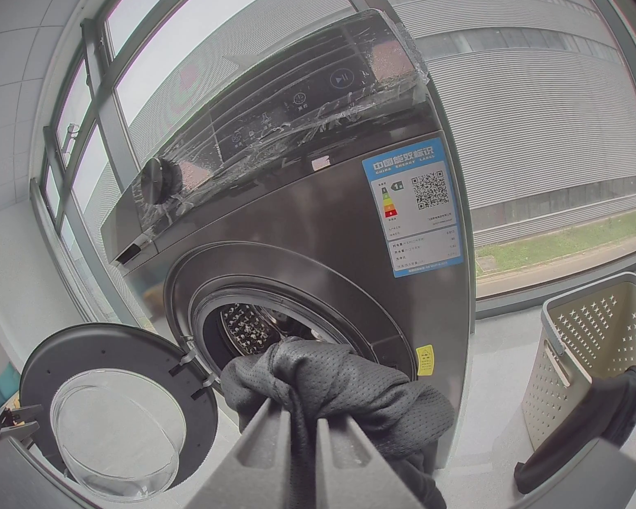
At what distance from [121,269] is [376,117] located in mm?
516

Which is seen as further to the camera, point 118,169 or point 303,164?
point 118,169

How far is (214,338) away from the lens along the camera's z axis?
0.38m

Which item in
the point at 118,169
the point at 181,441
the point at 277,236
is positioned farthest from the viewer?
the point at 118,169

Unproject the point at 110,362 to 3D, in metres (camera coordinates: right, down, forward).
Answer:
(-0.383, 0.193, 0.254)

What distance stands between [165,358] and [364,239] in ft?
1.40

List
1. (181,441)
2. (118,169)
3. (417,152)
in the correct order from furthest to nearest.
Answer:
(118,169) > (181,441) > (417,152)

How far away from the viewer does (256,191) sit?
0.659 feet

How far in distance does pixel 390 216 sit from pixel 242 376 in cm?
16.4

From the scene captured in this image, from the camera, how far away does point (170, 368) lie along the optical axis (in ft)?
1.08

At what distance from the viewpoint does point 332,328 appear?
0.838 ft

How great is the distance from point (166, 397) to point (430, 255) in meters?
0.52

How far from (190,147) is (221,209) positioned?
8.0 centimetres

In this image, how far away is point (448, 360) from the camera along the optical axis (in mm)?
222

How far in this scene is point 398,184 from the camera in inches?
6.69

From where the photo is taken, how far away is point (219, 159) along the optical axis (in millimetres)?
192

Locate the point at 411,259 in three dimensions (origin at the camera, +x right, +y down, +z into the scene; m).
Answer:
(0.087, 0.003, 0.191)

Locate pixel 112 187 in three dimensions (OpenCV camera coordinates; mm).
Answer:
(-1289, -469, 971)

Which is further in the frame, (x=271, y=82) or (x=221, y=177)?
(x=221, y=177)

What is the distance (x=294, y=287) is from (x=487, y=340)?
0.88m

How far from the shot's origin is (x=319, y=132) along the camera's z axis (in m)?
0.16

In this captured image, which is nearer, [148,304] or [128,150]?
[148,304]

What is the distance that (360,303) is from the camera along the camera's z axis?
0.746 ft
